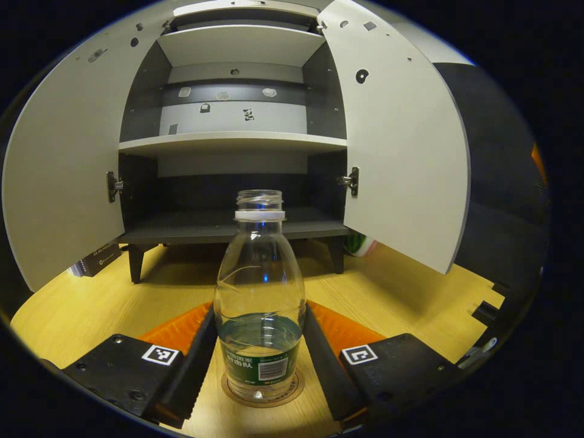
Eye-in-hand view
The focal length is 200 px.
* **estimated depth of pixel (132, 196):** 314 millimetres
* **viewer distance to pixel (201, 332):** 84 millimetres
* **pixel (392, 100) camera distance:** 219 millimetres
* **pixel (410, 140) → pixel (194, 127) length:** 573 millimetres
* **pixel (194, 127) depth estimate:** 487 millimetres
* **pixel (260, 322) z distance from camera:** 92 millimetres
